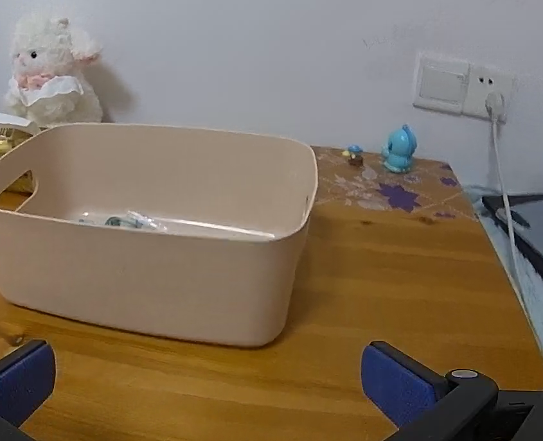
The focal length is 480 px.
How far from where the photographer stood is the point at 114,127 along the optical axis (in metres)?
0.497

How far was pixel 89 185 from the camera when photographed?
0.529 metres

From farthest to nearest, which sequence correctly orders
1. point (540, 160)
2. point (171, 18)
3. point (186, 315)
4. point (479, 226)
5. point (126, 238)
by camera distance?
point (540, 160), point (171, 18), point (479, 226), point (186, 315), point (126, 238)

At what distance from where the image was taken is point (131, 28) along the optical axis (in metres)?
0.702

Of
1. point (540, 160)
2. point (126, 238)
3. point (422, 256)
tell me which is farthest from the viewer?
point (540, 160)

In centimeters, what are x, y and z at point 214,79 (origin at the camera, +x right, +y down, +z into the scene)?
(-8.8, -22.6, 74.3)

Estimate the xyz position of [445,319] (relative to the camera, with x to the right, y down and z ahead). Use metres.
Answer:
(0.170, 0.095, 0.439)

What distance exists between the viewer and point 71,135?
497 millimetres

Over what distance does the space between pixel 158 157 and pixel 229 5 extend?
0.318m

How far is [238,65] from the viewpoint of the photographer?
28.71 inches

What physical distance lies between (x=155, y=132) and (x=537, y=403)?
0.473 metres

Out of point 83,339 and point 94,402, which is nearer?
point 94,402

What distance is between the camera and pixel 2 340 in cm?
36.5

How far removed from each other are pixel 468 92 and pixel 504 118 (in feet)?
0.267

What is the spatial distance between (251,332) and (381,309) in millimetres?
144

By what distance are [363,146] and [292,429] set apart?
0.552 m

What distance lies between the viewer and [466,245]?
1.827 feet

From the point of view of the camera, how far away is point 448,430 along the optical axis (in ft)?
0.237

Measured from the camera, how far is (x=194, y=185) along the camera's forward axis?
1.700 ft

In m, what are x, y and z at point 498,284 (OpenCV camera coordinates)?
(0.256, 0.069, 0.493)

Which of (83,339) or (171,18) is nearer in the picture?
(83,339)

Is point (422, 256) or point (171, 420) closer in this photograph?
point (171, 420)

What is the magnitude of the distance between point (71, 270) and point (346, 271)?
10.84 inches
